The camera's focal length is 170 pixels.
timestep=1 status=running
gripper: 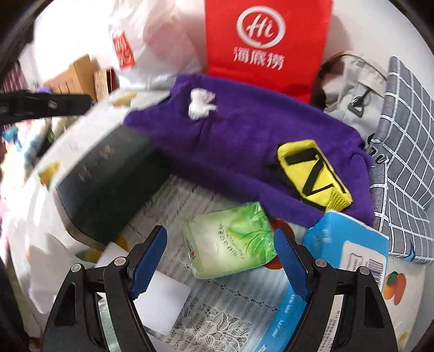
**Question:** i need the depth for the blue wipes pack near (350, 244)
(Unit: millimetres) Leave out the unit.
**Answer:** 95

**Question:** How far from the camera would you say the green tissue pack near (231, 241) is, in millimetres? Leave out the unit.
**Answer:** 137

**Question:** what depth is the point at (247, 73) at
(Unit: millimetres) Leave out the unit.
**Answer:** 273

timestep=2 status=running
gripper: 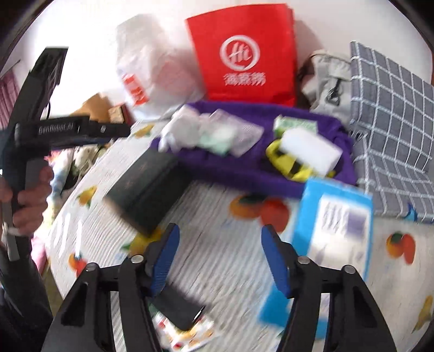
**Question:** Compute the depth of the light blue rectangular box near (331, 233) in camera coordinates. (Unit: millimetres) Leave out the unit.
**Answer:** 123

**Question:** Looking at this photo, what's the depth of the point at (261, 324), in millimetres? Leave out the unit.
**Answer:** 128

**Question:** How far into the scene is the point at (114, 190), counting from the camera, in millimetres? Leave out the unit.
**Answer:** 209

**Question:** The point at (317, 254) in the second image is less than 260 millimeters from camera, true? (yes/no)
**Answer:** yes

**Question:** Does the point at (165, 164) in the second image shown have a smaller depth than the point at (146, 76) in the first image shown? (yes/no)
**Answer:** yes

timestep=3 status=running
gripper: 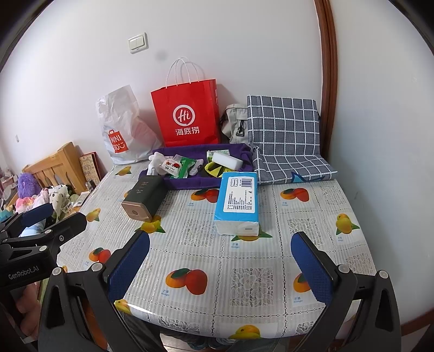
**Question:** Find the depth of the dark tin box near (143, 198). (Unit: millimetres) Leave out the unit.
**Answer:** 382

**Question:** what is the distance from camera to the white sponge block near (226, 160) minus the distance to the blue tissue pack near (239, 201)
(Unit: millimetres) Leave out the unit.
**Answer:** 122

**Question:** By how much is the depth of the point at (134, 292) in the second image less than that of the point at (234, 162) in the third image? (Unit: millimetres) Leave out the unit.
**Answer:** 414

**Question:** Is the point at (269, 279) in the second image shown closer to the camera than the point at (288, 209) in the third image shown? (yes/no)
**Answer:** yes

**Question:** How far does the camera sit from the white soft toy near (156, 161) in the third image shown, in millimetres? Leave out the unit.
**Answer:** 502

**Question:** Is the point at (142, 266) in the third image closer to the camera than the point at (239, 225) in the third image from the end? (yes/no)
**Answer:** no

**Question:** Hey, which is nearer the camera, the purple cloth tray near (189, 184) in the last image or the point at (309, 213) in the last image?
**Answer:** point at (309, 213) in the last image

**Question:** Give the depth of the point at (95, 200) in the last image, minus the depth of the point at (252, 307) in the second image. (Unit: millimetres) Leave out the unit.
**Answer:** 347

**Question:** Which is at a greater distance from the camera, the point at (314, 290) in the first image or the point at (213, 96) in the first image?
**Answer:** point at (213, 96) in the first image

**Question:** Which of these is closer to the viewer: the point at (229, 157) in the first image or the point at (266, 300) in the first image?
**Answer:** point at (266, 300) in the first image

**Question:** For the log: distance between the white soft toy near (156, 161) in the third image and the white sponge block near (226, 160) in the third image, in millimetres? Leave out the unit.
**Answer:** 225

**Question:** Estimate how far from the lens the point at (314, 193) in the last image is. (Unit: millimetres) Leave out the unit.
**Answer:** 421

